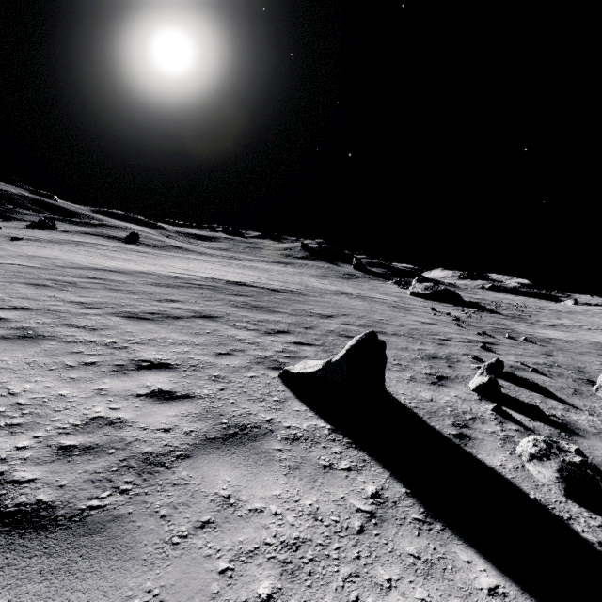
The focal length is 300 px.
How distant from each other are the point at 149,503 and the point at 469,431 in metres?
4.19

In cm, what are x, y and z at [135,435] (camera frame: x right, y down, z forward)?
(-159, 129, 290)

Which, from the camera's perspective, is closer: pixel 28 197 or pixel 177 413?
pixel 177 413

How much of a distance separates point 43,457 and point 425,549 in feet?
9.97

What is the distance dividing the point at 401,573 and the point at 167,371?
373 centimetres

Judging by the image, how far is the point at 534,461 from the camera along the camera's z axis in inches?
142

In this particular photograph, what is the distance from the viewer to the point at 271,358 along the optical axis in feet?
19.6

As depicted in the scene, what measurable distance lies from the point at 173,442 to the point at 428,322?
14670 millimetres

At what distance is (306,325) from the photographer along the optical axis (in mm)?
9789

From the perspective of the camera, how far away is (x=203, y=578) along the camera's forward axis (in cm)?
174

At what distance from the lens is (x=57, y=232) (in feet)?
117

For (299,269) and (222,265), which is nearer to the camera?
(222,265)

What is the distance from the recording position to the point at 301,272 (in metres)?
46.4

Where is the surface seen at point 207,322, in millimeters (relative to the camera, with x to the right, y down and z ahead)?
(-2495, 564, 8023)

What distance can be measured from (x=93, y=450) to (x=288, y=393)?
2.49 meters

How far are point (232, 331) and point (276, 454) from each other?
482cm

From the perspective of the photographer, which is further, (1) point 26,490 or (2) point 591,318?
(2) point 591,318

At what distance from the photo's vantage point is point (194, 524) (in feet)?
6.80

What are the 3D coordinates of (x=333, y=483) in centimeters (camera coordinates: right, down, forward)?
(29, 166, 273)

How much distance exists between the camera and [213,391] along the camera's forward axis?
13.5 feet

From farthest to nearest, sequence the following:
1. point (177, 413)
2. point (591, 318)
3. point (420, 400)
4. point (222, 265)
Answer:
1. point (591, 318)
2. point (222, 265)
3. point (420, 400)
4. point (177, 413)

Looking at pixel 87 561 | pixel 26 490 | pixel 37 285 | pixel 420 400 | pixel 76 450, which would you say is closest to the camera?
pixel 87 561

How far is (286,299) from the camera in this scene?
48.7 feet
